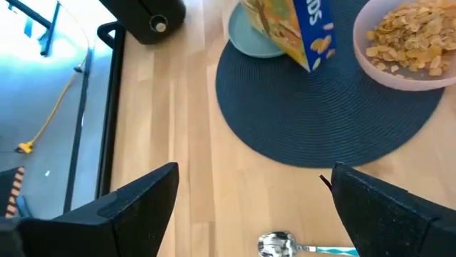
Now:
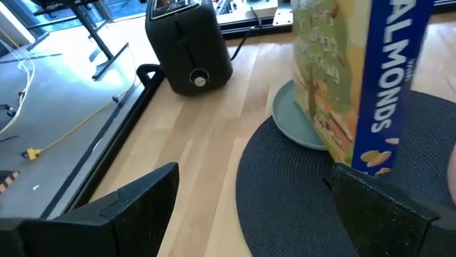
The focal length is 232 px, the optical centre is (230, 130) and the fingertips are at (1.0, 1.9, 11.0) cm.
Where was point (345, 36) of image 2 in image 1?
out of view
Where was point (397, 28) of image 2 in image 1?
out of view
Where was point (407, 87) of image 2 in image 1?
out of view
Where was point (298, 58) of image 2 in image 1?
out of view
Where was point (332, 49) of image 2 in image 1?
out of view
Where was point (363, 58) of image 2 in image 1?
out of view
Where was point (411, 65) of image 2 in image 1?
out of view
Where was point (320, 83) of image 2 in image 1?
[264, 1]
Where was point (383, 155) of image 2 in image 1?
[326, 39]
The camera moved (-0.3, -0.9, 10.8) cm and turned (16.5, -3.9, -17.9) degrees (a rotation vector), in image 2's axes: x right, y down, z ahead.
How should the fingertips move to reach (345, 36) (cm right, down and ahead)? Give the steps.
Same point in image 1: out of view, so can't triangulate
Depth by eye ≈ 19.3 cm
Right of the camera ≈ 9.7 cm
Down from the camera ≈ -7.9 cm
Offset = (right, down, depth) - fingertips = (9.7, -7.9, 19.3) - (1.0, 1.9, 11.0) = (8.7, -9.8, 8.3) cm
Between the fingers? no
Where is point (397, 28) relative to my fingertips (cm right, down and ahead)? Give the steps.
Same point in image 1: out of view, so can't triangulate
Depth by eye ≈ 16.4 cm
Right of the camera ≈ 12.1 cm
Down from the camera ≈ -7.3 cm
Offset = (right, down, depth) - fingertips = (12.1, -7.3, 16.4) - (1.0, 1.9, 11.0) = (11.1, -9.2, 5.4) cm
Between the fingers? no
